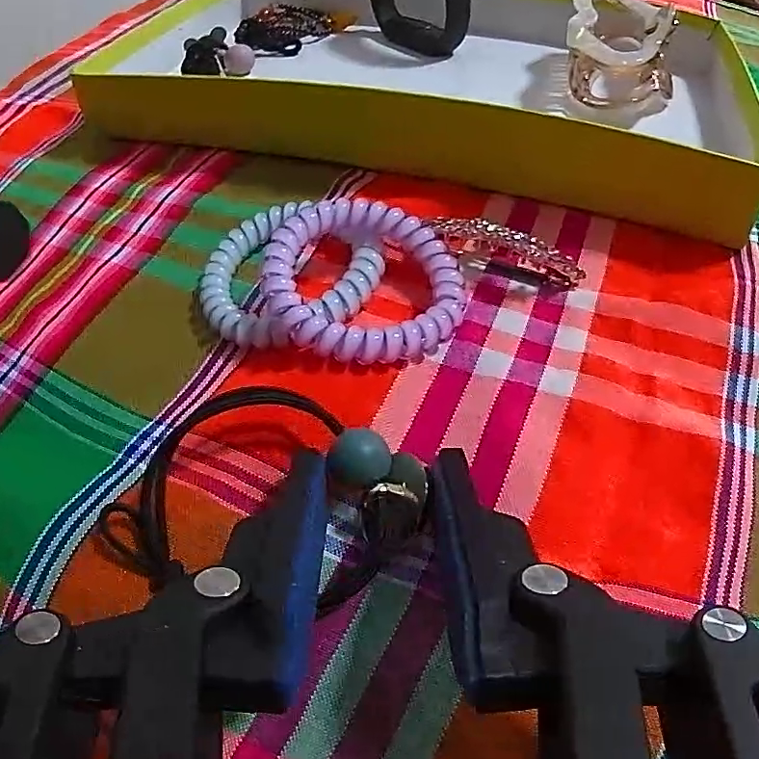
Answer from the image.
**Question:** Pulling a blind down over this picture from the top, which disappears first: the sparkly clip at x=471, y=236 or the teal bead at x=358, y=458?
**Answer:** the sparkly clip

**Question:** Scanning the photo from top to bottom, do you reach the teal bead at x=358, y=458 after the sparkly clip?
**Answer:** yes

